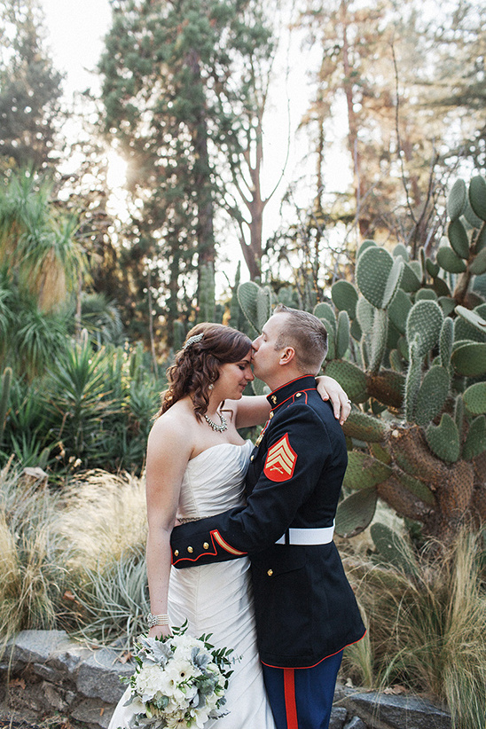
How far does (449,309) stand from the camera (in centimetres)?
393

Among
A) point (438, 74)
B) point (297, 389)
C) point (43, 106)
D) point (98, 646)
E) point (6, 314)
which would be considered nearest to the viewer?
point (297, 389)

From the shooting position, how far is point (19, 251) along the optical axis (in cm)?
789

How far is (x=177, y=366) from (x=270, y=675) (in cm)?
109

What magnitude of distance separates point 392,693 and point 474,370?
1.83 meters

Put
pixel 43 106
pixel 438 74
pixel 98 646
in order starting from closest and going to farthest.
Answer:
pixel 98 646 < pixel 438 74 < pixel 43 106

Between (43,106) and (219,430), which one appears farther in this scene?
(43,106)

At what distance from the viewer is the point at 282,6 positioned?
12500 mm

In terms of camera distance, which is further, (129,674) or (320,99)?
(320,99)

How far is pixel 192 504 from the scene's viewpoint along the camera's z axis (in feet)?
5.99

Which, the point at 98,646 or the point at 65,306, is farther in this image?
the point at 65,306

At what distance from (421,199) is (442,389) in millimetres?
12186

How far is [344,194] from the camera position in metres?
15.2

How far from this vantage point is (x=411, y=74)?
1346cm

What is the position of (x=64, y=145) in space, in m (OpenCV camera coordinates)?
(-6.49, -7.94, 19.31)

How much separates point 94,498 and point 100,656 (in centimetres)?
172

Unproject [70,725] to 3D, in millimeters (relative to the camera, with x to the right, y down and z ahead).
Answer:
(-980, 2052, 3021)

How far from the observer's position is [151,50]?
14.6m

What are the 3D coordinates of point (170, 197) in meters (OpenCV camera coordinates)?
(-2.02, -4.68, 14.88)

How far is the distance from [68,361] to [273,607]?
5.38 meters

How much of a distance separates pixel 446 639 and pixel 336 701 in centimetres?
65

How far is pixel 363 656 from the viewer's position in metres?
2.80

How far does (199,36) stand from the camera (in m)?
13.6
